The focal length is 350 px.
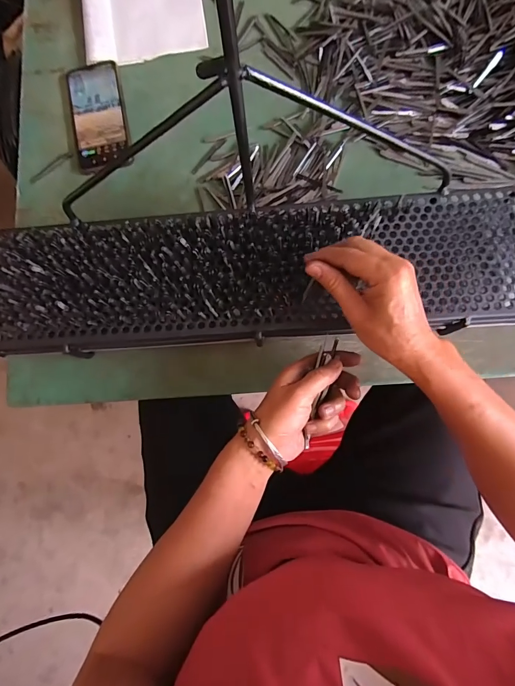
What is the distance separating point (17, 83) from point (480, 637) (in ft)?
2.631

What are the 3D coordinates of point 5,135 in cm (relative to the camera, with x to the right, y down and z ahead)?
(-35.6, -29.4, 49.8)

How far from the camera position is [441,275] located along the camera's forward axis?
1.214 ft

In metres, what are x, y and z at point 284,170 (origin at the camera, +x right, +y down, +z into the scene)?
(0.036, -0.228, 0.467)

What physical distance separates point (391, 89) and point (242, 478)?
0.521m

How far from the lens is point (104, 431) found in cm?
106.1

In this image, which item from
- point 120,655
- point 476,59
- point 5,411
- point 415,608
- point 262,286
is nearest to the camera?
point 415,608

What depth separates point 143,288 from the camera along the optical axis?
1.221ft

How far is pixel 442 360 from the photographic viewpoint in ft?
0.950

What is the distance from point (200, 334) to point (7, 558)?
3.544ft

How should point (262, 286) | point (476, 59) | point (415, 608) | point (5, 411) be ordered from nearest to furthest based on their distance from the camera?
point (415, 608) < point (262, 286) < point (476, 59) < point (5, 411)

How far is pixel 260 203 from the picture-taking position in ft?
1.496

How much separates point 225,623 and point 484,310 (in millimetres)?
363

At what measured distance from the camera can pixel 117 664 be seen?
252 mm

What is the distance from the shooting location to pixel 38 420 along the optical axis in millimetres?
1096

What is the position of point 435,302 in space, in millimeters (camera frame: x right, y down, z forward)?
(185, -41, 364)

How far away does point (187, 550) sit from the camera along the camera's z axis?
0.301 meters

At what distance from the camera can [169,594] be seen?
11.10 inches

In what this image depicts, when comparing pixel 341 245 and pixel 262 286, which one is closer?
pixel 341 245

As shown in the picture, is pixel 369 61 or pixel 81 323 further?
pixel 369 61

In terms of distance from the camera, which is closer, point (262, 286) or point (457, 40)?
point (262, 286)

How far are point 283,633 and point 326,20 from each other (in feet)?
2.284

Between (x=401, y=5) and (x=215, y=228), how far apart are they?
441 millimetres
